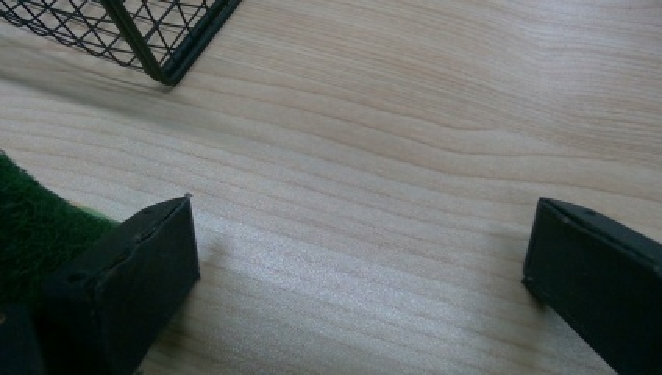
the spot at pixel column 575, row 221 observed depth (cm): 7.1
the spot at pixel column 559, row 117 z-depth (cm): 12.0
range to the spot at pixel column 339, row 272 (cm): 9.6
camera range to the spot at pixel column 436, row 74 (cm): 12.9
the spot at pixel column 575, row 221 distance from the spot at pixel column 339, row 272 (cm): 5.8
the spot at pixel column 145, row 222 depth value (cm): 6.9
